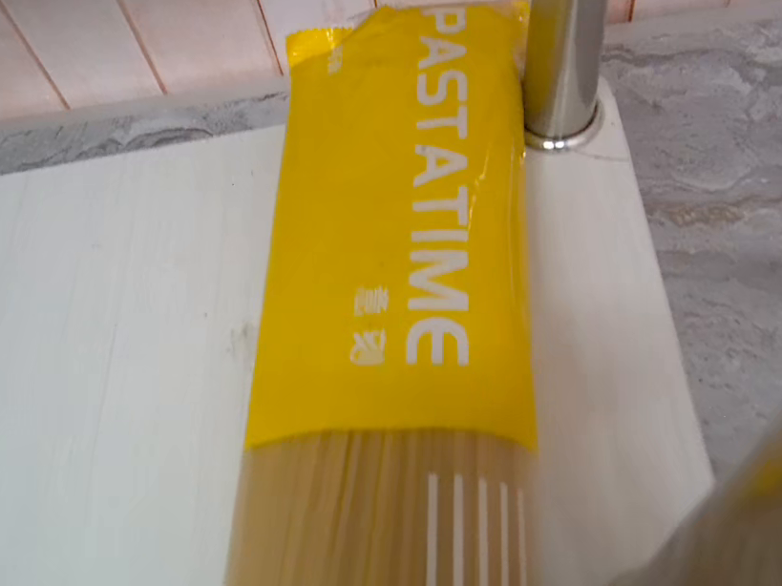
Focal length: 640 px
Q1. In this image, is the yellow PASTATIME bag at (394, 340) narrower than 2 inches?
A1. No.

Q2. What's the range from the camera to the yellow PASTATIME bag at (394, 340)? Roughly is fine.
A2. 17 centimeters.

